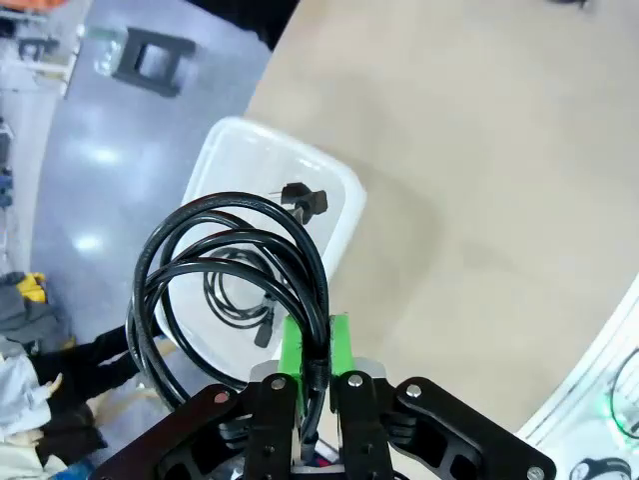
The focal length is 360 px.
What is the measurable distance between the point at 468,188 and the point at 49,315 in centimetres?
305.7

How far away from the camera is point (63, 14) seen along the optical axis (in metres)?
2.24

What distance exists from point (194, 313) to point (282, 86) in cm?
37.8

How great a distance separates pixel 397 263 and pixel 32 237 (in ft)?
11.96

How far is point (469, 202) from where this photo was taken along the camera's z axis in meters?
0.42

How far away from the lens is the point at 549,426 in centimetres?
51.6

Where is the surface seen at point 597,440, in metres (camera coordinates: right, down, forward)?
(0.486, 0.338, 0.425)

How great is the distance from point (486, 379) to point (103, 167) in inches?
95.06

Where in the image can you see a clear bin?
[270,139]

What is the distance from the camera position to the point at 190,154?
173.1cm

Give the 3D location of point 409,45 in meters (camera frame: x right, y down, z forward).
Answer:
(0.121, -0.265, 0.418)

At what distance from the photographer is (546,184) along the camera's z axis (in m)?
0.37

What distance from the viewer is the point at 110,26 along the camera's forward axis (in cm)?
193.4

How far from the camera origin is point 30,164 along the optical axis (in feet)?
8.58

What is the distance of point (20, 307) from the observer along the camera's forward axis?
2.08 metres

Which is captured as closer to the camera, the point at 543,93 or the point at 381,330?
the point at 543,93

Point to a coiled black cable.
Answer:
(315, 284)

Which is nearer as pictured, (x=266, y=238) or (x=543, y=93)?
(x=266, y=238)

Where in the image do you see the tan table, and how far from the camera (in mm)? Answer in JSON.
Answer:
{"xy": [478, 201], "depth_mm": 413}

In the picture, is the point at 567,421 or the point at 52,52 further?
the point at 52,52
